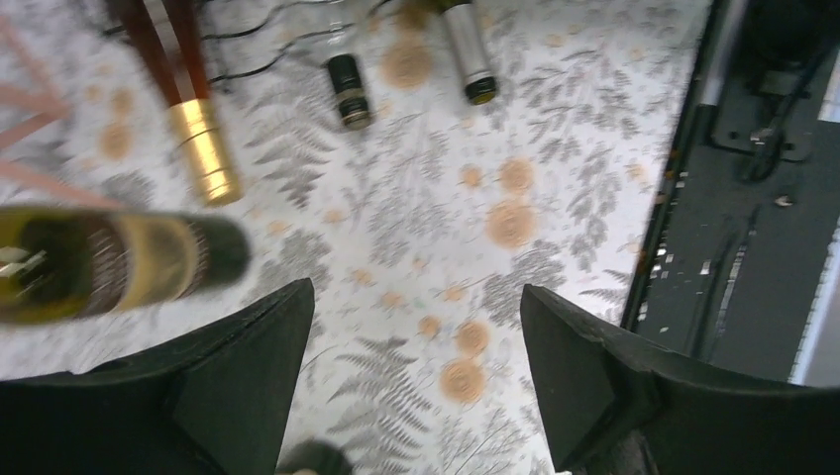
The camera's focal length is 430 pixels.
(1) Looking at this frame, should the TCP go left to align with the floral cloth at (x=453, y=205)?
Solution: No.
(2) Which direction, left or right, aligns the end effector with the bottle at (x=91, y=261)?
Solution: Left.
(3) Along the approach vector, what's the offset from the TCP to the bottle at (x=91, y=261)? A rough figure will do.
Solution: 7 centimeters.
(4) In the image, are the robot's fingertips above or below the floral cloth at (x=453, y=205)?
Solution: Below.
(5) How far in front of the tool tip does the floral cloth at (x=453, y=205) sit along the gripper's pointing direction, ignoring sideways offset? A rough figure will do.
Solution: 19 centimeters.
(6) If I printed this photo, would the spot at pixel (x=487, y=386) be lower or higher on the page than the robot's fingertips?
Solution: Lower.
